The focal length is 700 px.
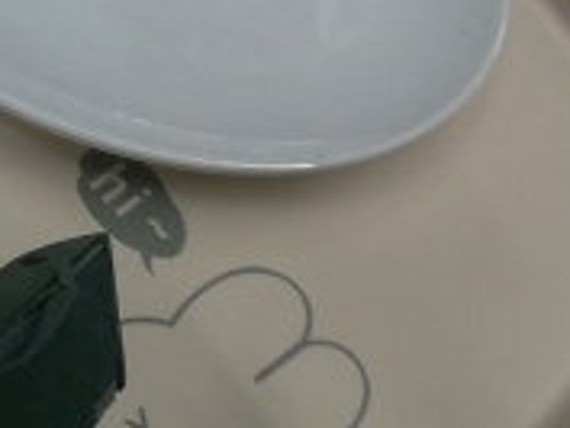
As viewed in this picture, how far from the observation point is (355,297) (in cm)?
18.2

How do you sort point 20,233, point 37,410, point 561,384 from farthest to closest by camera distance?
1. point 561,384
2. point 20,233
3. point 37,410

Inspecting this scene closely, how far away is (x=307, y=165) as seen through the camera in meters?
0.17

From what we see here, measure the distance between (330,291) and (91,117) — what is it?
0.234 feet

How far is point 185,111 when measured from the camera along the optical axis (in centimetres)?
18.9

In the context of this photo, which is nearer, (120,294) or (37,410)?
(37,410)

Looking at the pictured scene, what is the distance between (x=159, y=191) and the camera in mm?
177

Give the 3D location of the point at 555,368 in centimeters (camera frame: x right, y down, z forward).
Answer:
(7.8, 4.5, 19.3)

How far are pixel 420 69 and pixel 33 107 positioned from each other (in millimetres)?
113

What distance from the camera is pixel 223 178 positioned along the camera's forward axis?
0.602 ft

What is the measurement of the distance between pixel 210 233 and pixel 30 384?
0.10m

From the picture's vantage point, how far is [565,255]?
0.21 m

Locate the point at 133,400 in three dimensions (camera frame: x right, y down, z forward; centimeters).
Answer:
(-3.2, 4.0, 15.4)

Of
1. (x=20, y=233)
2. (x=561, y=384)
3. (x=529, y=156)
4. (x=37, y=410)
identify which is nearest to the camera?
(x=37, y=410)

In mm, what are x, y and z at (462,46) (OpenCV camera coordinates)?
(56, -52, 215)

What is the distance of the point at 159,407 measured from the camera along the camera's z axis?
0.510 ft

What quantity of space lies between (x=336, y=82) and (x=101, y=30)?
0.07 m

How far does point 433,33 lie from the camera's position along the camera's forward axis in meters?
0.22

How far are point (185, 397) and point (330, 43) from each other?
0.12 meters

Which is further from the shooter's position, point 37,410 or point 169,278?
point 169,278

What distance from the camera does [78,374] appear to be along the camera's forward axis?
0.268ft

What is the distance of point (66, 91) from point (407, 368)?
0.11m

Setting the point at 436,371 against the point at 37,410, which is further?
the point at 436,371
